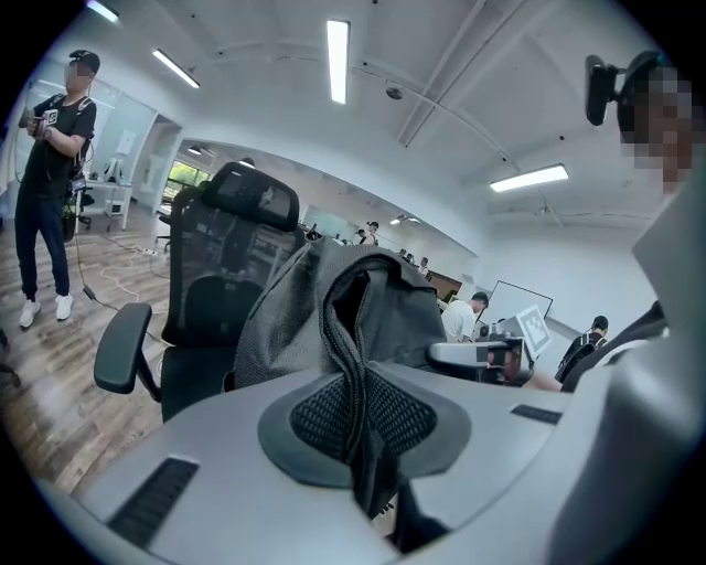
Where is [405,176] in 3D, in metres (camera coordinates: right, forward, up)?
(0.996, 2.895, 2.093)

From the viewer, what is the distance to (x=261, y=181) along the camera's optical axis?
0.503 m

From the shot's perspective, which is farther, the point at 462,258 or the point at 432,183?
the point at 462,258

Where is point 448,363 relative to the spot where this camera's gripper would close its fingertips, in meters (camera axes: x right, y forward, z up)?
(0.113, 0.077, -0.053)

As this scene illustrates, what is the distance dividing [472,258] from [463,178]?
1.863m

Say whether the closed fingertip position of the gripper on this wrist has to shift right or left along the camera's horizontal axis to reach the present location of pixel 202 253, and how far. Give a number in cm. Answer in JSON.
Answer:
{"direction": "left", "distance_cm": 52.6}

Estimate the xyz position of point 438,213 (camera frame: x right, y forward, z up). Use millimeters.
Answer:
(1720, 3081, 1406)

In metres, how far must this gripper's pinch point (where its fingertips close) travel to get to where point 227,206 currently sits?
0.645

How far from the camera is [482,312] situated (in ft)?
8.961

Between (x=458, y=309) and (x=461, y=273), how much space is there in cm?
251.7

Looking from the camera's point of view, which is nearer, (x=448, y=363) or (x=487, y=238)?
(x=448, y=363)

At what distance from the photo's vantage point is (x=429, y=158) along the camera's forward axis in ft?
8.996

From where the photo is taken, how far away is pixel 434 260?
4755 millimetres

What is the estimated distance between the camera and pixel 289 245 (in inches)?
26.35

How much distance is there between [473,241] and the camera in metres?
3.237

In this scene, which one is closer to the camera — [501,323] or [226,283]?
[501,323]

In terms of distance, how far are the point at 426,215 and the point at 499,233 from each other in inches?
71.72

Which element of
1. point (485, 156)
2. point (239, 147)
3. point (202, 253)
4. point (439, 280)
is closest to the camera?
point (202, 253)

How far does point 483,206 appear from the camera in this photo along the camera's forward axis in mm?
3061

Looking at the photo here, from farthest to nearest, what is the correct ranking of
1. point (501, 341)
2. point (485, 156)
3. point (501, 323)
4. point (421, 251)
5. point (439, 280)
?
point (421, 251), point (439, 280), point (485, 156), point (501, 323), point (501, 341)

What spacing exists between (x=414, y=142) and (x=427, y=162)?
515 mm

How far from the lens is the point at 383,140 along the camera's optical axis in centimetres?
268.8

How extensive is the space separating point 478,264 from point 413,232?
2.617 m

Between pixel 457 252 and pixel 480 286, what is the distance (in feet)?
4.054

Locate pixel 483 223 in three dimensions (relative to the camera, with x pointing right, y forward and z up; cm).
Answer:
(295.6, 315.1, 133.9)

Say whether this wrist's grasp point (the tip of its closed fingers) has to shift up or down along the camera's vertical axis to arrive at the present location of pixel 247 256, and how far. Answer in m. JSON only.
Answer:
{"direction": "up", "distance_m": 0.149}

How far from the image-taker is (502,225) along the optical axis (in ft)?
9.591
